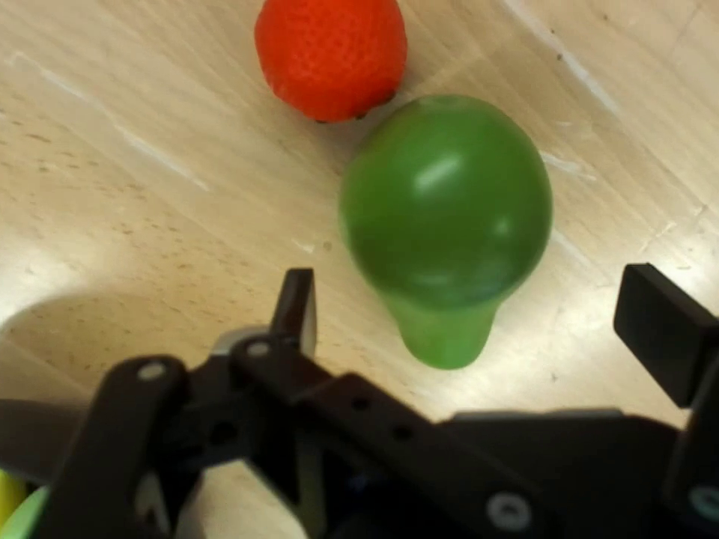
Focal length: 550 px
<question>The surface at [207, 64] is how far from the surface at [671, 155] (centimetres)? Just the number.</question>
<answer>17.2</answer>
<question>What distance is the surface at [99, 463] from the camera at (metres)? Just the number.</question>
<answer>0.083</answer>
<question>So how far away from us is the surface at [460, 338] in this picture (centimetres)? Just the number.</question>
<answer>18.8</answer>
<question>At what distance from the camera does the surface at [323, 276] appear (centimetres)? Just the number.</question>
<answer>21.8</answer>
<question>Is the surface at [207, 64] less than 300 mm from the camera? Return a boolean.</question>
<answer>True</answer>
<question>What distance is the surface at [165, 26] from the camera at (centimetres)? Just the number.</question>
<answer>19.4</answer>
